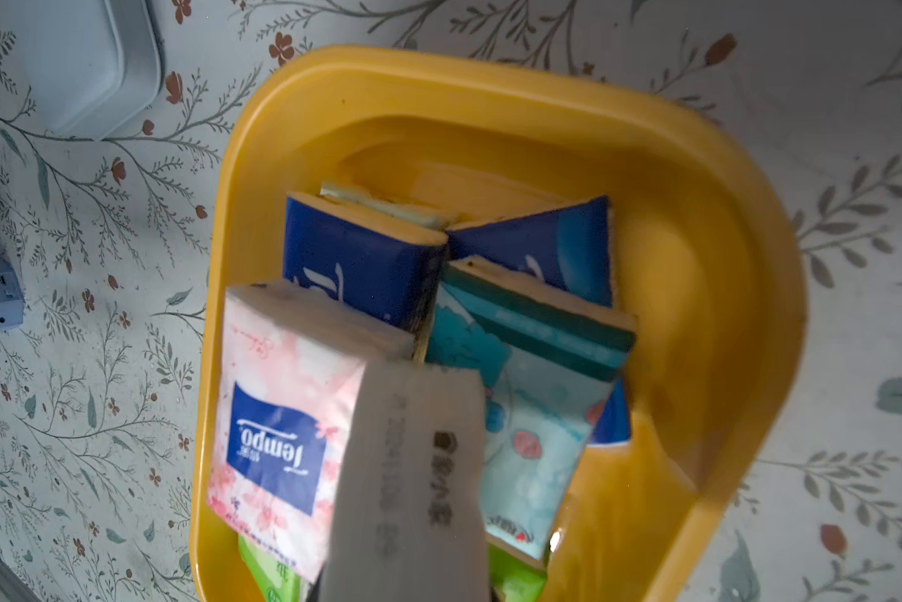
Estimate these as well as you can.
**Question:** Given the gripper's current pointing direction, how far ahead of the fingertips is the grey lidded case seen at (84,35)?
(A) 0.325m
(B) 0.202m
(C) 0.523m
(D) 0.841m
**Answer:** B

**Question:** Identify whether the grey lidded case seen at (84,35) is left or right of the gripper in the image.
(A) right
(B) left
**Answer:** B

